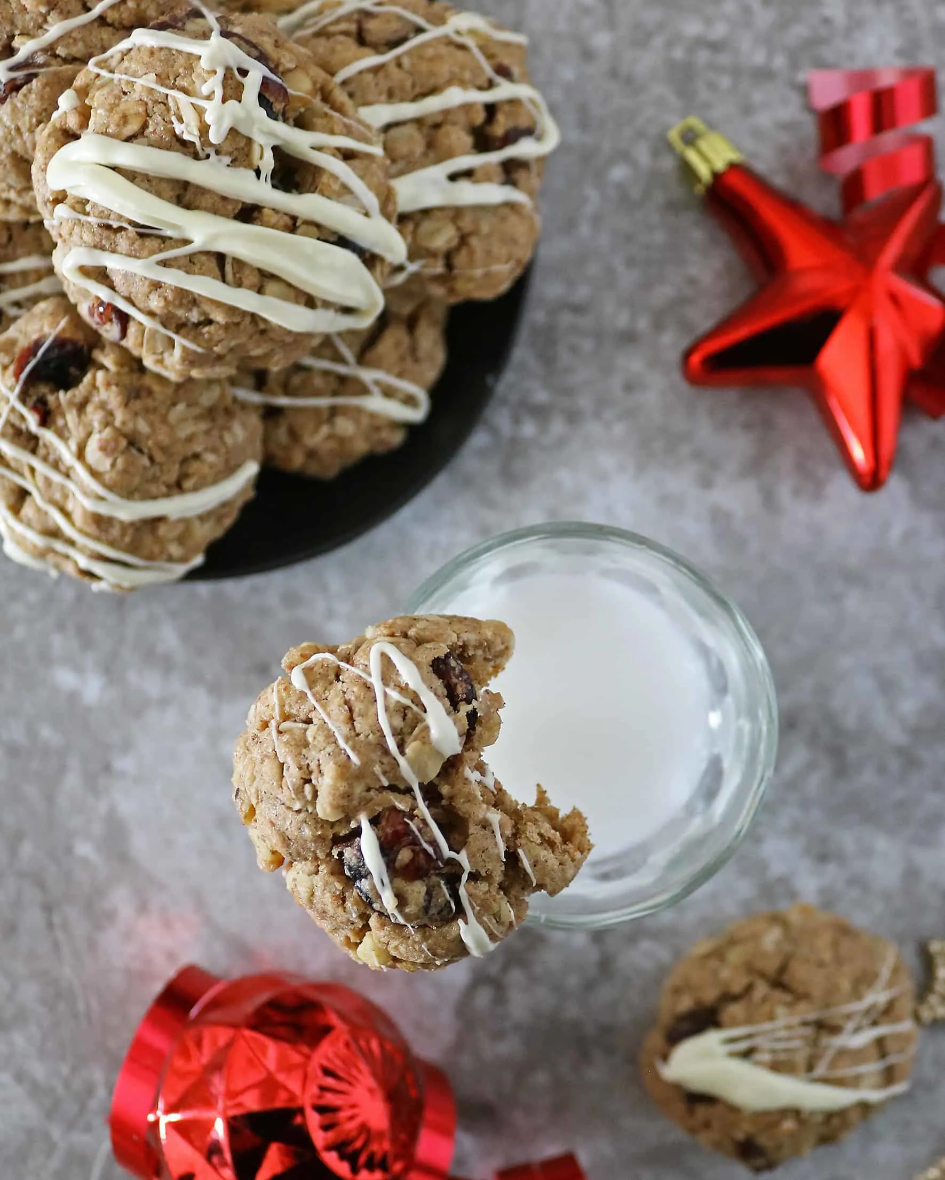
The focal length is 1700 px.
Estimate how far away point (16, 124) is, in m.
0.314
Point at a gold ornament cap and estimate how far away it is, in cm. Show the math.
Location: (703, 152)
Endpoints: (679, 123), (721, 174)
Span in the image = √((721 − 679)² + (174 − 123)²) = 66 px
Physical span ≈ 1.5 cm
Depth = focal length × physical span / span in the image = 1700 × 1.5 / 66 = 38.6 cm
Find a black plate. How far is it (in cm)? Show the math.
Location: (376, 478)
Endpoints: (192, 580), (527, 289)
Span in the image = √((527 − 192)² + (580 − 289)²) = 444 px
Physical span ≈ 9.6 cm
Depth = focal length × physical span / span in the image = 1700 × 9.6 / 444 = 36.8 cm
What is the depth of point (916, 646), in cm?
39.2
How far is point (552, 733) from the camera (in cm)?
34.2
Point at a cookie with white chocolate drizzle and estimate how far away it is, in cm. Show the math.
Location: (400, 794)
Endpoints: (319, 646), (478, 954)
Span in the image = √((478 − 319)² + (954 − 646)²) = 347 px
Physical span ≈ 5.8 cm
Depth = focal length × physical span / span in the image = 1700 × 5.8 / 347 = 28.4 cm
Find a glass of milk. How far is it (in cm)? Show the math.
Location: (622, 708)
Endpoints: (548, 524), (696, 885)
Span in the image = √((696 − 548)² + (885 − 524)²) = 390 px
Physical span ≈ 8.0 cm
Depth = focal length × physical span / span in the image = 1700 × 8.0 / 390 = 34.9 cm
